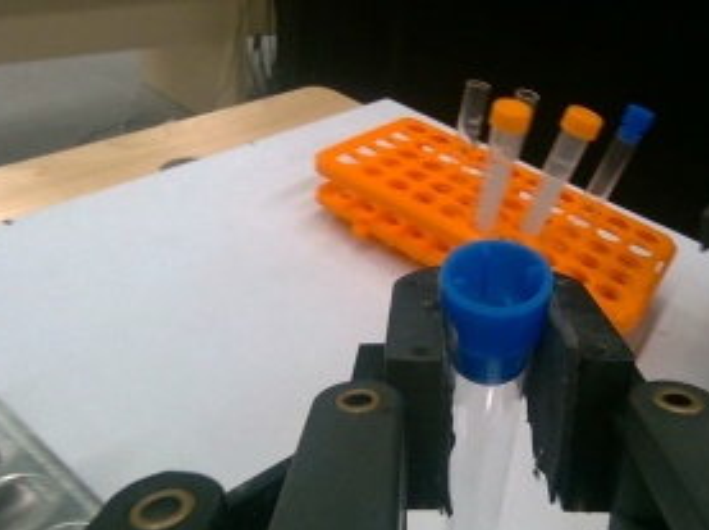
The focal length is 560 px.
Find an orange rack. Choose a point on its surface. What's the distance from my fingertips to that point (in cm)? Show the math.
Where the fingertips would meet: pixel (476, 317), depth ≈ 11.2 cm
Orange rack: pixel (403, 170), depth ≈ 39.8 cm
Forward = object depth - fingertip depth = 39.8 - 11.2 = 28.6 cm
Right of the fingertips ≈ -2.7 cm
Down from the fingertips ≈ -10.0 cm
Straight-line distance = √(forward² + right² + down²) = √(28.6² + (-2.7)² + (-10.0)²) = 30.4 cm
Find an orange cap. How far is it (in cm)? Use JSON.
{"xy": [579, 121], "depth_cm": 31.2}
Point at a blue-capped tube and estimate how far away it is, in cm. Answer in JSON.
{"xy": [497, 282], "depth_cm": 10.2}
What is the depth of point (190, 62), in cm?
174.0
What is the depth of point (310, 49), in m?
1.362
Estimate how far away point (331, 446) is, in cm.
6.3
